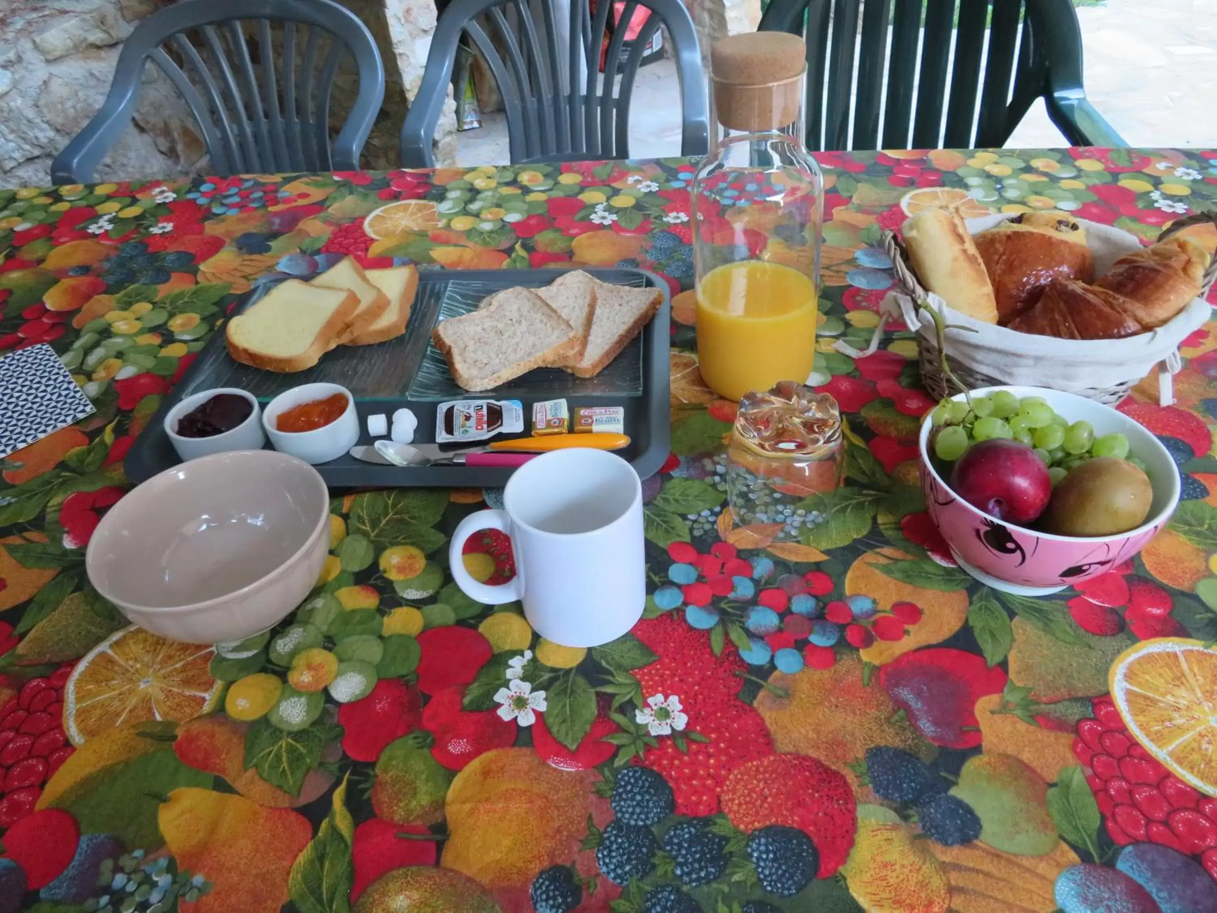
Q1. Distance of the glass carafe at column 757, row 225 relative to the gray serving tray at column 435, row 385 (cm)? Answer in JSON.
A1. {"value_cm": 26.9}

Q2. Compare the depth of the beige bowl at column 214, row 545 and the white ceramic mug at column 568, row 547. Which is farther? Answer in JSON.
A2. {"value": "beige bowl"}

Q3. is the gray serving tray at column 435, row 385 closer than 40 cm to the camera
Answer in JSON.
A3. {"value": false}

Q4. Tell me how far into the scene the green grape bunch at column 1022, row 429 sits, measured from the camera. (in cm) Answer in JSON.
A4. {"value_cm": 65.5}

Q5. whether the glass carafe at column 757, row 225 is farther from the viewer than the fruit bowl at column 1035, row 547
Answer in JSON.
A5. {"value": true}

